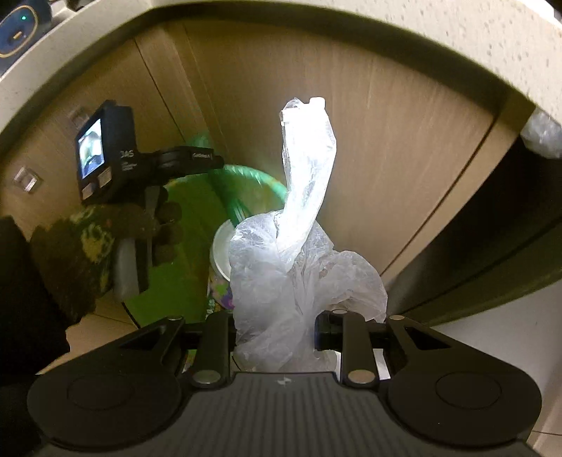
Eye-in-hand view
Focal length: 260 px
pixel <149, 135> depth (from camera) (mm) ... 338
pixel <102, 96> ↔ pixel <149, 135> distance (mm) ... 108
distance from camera to pixel <173, 393> (mm) ... 47
pixel <95, 62> or pixel <102, 96> in front ... pixel <95, 62>
